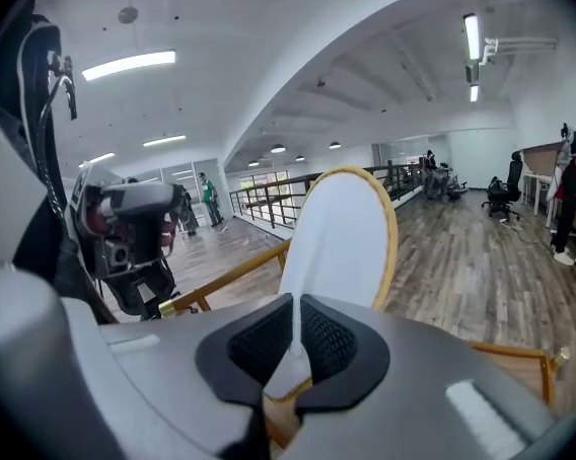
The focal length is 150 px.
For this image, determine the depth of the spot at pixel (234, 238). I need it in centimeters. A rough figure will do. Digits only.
329
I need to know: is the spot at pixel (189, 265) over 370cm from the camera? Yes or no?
no
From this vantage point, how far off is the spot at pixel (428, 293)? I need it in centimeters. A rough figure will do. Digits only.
89
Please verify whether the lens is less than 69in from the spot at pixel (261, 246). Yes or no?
no
